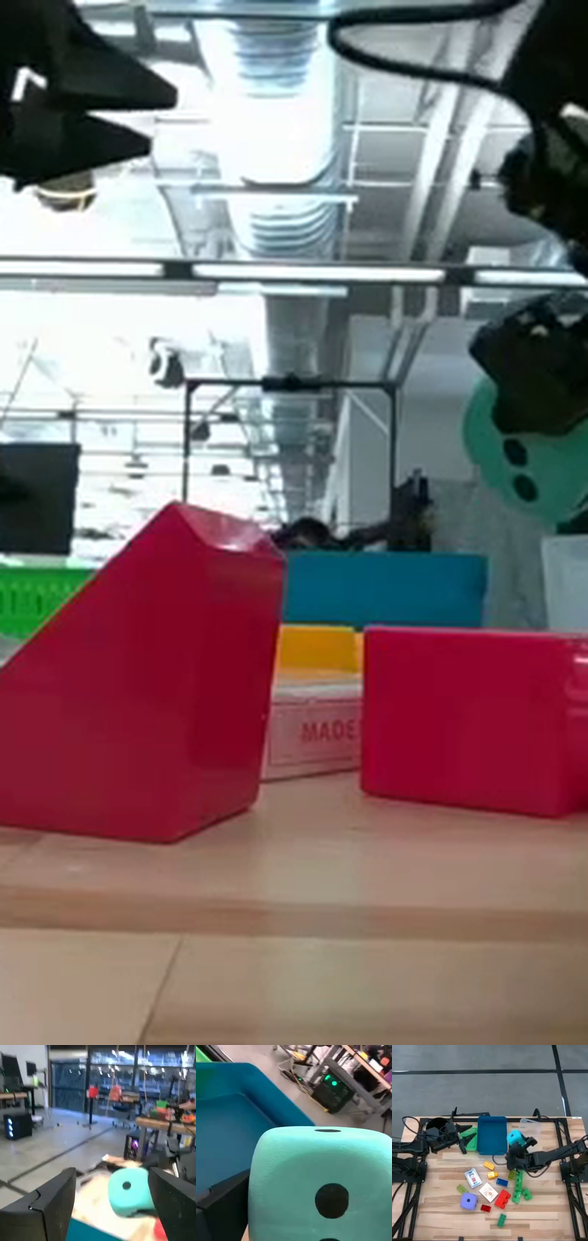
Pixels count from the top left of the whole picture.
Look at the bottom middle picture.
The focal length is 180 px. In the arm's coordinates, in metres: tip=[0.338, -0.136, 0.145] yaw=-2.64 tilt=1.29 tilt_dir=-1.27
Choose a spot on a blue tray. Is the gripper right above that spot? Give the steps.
Blue tray: pixel (196, 1126)
Where the gripper would land: (328, 1173)
Error right in the image ≈ -0.114 m
Error up in the image ≈ 0.144 m
Image right, in the arm's axes = (cos(yaw), sin(yaw)) = (cos(-2.64), sin(-2.64)) = (-0.877, -0.481)
Image up, in the arm's axes = (-sin(yaw), cos(yaw)) = (0.481, -0.877)
Move = error right × image right + error up × image up = -0.114 × (-0.877, -0.481) + 0.144 × (0.481, -0.877) = (0.169, -0.071) m
Target = tip + move = (0.338, -0.136) + (0.169, -0.071) = (0.507, -0.207) m
Distance to move = √(0.169² + (-0.071)²) = 0.183 m
Lined up (within 0.02 m)? 0.183 ≥ 0.02, so no
